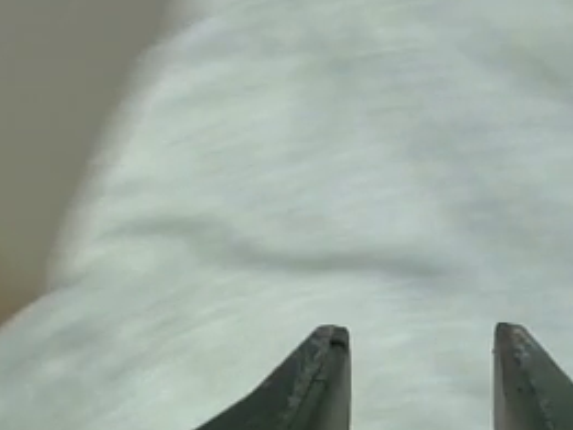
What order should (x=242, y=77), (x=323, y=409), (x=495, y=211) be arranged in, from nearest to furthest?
(x=323, y=409), (x=495, y=211), (x=242, y=77)

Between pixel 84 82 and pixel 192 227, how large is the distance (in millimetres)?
101

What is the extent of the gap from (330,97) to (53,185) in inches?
6.54

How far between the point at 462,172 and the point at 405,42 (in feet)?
0.20

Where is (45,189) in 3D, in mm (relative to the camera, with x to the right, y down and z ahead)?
(-122, -13, 464)

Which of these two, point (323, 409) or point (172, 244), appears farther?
point (172, 244)

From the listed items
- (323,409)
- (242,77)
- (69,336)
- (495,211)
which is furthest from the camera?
(69,336)

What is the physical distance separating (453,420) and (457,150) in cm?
10.9

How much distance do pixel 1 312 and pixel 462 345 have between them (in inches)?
10.29

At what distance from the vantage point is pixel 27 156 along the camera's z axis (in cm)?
47.1

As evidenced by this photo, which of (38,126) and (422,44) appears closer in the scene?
(422,44)

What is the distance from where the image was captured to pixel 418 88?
0.35m

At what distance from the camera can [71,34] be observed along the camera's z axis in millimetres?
457

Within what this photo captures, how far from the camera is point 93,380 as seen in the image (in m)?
0.44

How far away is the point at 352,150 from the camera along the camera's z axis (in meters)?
0.37

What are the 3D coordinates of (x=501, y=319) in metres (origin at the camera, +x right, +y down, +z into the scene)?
(0.085, 0.041, 0.328)

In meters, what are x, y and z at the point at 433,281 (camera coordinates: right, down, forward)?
(0.060, 0.027, 0.344)

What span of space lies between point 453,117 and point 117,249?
0.601 ft

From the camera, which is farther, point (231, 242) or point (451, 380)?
point (231, 242)

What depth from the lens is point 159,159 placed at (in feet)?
1.38

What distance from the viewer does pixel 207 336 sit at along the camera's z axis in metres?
0.40

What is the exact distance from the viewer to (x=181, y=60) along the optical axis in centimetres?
41.6

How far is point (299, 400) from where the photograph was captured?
10.7cm
